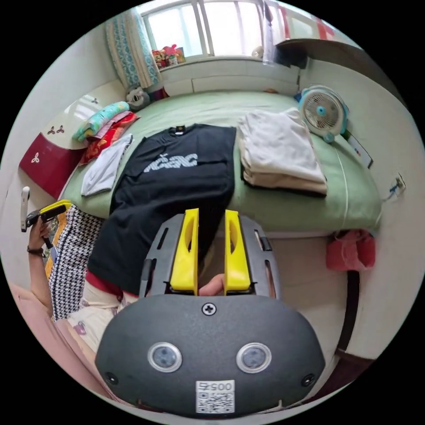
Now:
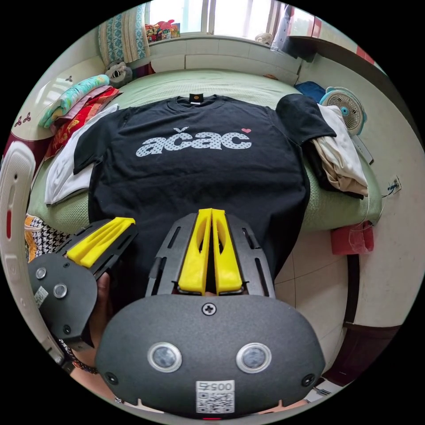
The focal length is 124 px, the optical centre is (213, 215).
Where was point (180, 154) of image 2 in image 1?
[157, 172]
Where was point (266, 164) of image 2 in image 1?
[202, 174]
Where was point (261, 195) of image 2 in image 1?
[189, 194]
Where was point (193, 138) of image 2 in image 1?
[167, 161]
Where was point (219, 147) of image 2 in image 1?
[178, 166]
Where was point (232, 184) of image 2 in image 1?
[175, 188]
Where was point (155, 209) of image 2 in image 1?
[138, 201]
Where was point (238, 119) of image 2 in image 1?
[201, 143]
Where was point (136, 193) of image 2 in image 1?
[132, 193]
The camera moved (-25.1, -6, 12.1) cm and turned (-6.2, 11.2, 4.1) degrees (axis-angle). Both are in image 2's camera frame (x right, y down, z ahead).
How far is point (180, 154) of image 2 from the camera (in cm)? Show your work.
Match in image 1: (157, 172)
Lens distortion: too large to triangulate
Depth ≈ 26.6 cm
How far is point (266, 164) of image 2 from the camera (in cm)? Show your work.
Match in image 1: (202, 174)
Lens distortion: too large to triangulate
Depth ≈ 26.0 cm
